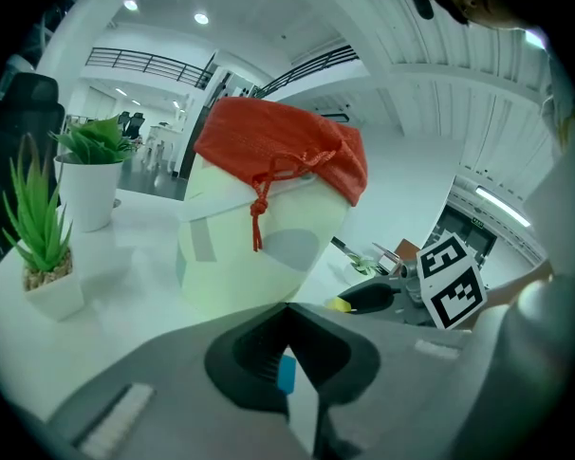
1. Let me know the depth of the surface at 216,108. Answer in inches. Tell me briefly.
From the lens, the surface at 216,108 is about 3.1 in away.
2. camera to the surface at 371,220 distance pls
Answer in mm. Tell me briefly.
From where the picture was taken, the surface at 371,220 is about 2162 mm away.
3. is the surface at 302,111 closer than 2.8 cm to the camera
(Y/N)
N.
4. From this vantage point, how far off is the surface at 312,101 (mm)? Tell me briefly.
The estimated depth of the surface at 312,101 from the camera is 2350 mm.
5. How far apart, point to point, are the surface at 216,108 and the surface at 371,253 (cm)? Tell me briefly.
The surface at 216,108 and the surface at 371,253 sit about 251.3 cm from each other.
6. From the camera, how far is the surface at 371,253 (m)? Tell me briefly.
From the lens, the surface at 371,253 is about 2.110 m away.
